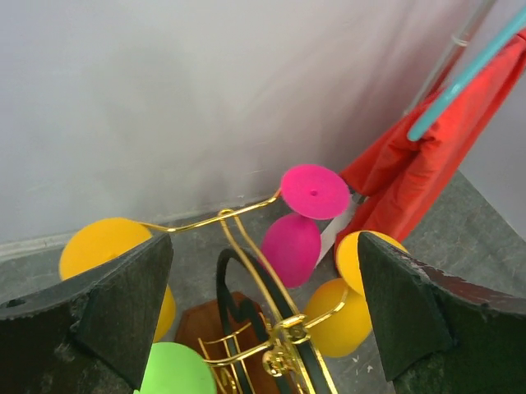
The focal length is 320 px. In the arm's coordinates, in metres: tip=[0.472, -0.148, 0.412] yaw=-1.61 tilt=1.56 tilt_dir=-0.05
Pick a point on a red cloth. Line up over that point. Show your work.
Red cloth: pixel (403, 174)
Going straight down, the gripper lands at: (223, 383)
Gap right in the picture ≈ 0.182 m
Gap up in the picture ≈ 0.174 m
Picture right, in the arm's axes = (cos(yaw), sin(yaw)) = (cos(-1.61), sin(-1.61)) = (-0.039, -0.999)
Picture up, in the arm's axes = (-sin(yaw), cos(yaw)) = (0.999, -0.039)
Move = gap right * picture right + gap up * picture up = 0.182 * (-0.039, -0.999) + 0.174 * (0.999, -0.039) = (0.167, -0.189) m
Target = tip + move = (0.472, -0.148) + (0.167, -0.189) = (0.639, -0.337) m
Length of the move = sqrt(0.167^2 + (-0.189)^2) = 0.252 m
Lined up before moving (within 0.02 m)? 0.252 >= 0.02, so no
